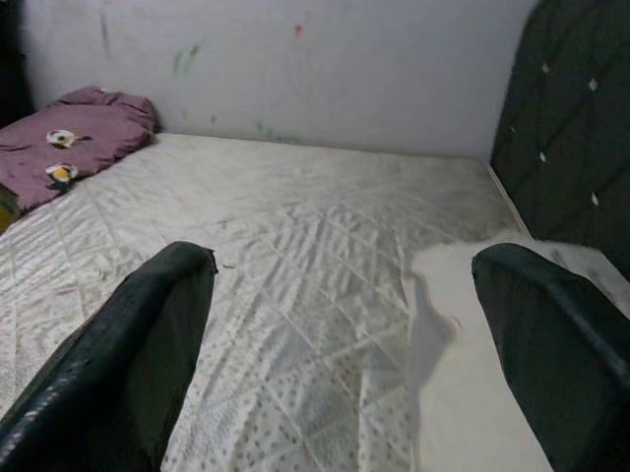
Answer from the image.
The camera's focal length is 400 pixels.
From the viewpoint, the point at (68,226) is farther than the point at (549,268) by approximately 877 mm.
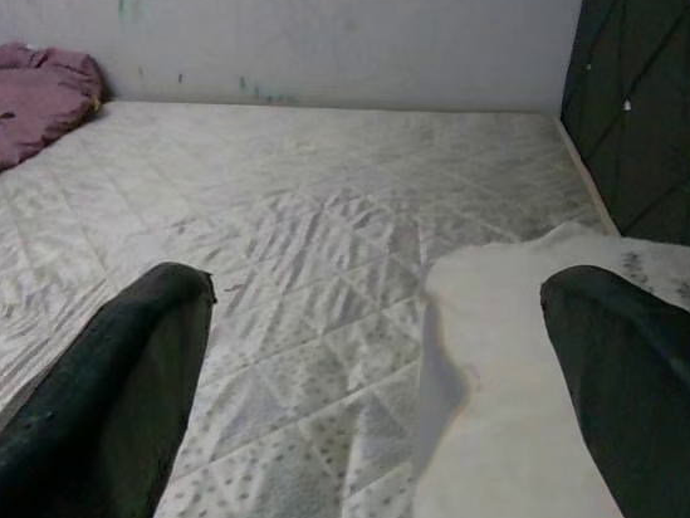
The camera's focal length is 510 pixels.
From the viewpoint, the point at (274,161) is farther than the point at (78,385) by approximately 1052 mm.
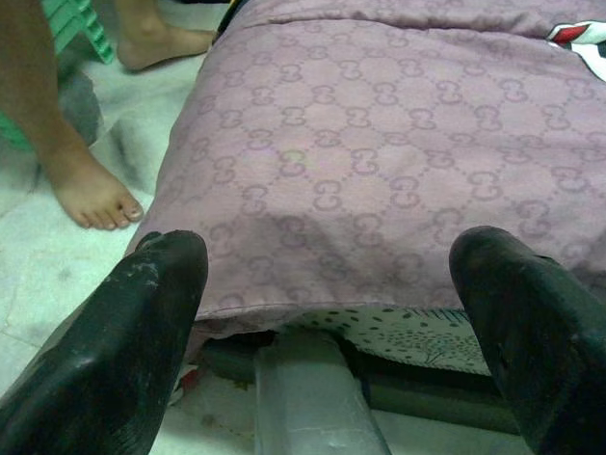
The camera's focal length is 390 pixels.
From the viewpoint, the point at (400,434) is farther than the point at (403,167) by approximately 347 mm.
